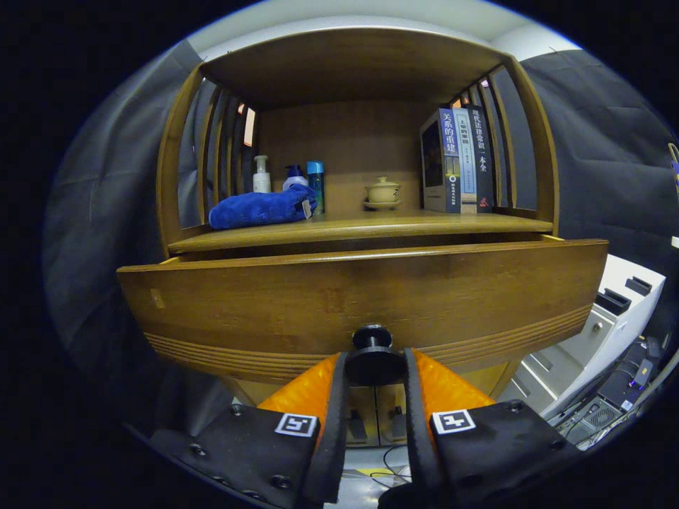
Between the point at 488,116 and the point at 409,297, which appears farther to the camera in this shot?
the point at 488,116

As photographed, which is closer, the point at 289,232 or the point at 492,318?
the point at 492,318

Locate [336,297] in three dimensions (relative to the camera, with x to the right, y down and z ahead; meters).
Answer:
(-0.002, 0.031, 0.144)

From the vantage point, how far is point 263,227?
361 mm

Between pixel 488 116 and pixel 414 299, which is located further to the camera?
pixel 488 116

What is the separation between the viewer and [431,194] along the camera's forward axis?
1.671 feet

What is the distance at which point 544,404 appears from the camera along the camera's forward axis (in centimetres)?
30.0

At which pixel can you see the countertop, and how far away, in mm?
(356, 227), 249 mm

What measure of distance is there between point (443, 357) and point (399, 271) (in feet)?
0.293

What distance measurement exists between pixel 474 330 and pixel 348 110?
730mm

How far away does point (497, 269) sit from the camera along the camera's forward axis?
5.27 inches

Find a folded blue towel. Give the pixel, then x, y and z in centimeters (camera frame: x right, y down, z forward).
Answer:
(262,207), at (-13.8, -9.4, 38.4)

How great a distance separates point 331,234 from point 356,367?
0.165 meters

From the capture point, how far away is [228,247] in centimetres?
26.2

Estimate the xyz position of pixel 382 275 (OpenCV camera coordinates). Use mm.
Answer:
(26, 15, 138)

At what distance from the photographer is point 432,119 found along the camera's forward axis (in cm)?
43.3

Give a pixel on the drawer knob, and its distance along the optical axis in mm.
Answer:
(373, 353), 119 mm

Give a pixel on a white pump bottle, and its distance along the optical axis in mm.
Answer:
[262,175], 602 mm

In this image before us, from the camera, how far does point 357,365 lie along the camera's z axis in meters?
0.120

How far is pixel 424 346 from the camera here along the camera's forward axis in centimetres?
15.0

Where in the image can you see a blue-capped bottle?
(294, 177)

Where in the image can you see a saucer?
(382, 205)

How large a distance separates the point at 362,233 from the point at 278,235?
3.66 inches
